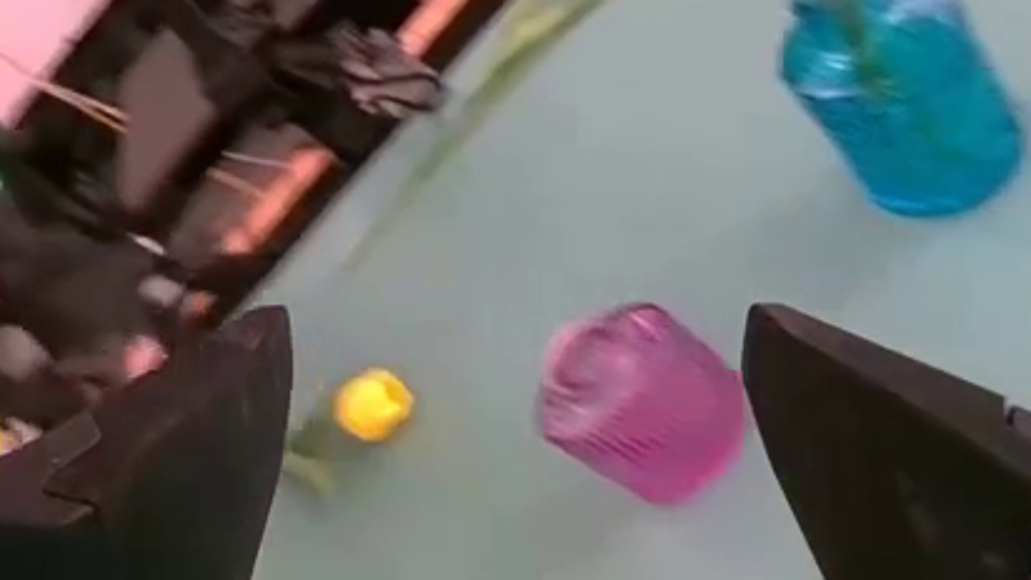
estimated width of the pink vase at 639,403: 65 millimetres
